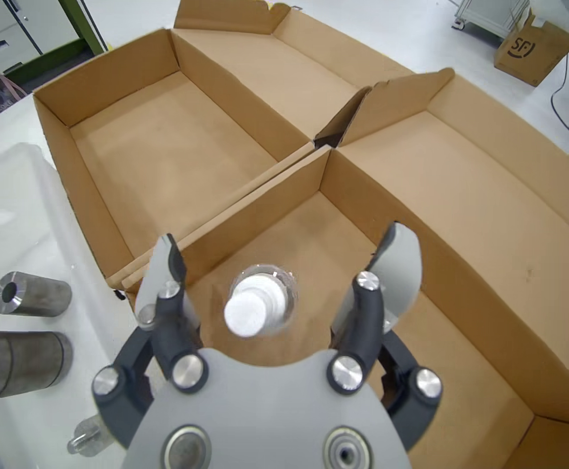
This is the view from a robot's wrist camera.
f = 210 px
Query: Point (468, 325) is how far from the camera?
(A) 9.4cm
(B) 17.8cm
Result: (B) 17.8cm
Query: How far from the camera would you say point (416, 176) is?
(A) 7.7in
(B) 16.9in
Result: (A) 7.7in
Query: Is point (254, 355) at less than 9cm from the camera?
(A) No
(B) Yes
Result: (A) No
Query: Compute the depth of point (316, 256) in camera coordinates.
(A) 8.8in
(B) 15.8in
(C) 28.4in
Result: (A) 8.8in
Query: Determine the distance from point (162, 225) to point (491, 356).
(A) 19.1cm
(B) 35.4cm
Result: (B) 35.4cm
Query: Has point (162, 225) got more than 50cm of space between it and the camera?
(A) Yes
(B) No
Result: (B) No
